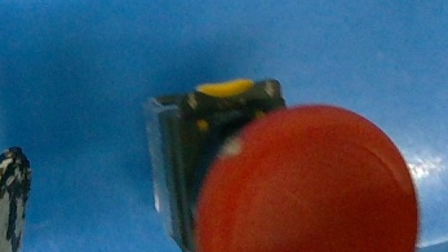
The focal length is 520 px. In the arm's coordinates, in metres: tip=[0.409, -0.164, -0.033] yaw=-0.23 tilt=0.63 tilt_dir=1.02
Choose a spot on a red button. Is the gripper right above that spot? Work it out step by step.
Red button: at (306, 238)
Where the gripper would land: (249, 166)
Offset right in the picture ~ 0.002 m
Offset up in the picture ~ -0.008 m
Picture right, in the arm's axes = (cos(yaw), sin(yaw)) = (cos(-0.23), sin(-0.23)) = (0.974, -0.228)
Picture up, in the arm's axes = (-sin(yaw), cos(yaw)) = (0.228, 0.974)
Move = offset right * picture right + offset up * picture up = 0.002 * (0.974, -0.228) + (-0.008) * (0.228, 0.974) = (0.000, -0.008) m
Goal = tip + move = (0.409, -0.164) + (0.000, -0.008) = (0.409, -0.172) m
Length of the move = sqrt(0.000**2 + (-0.008)**2) = 0.008 m
Lined up (within 0.02 m)? 0.008 < 0.02, so yes
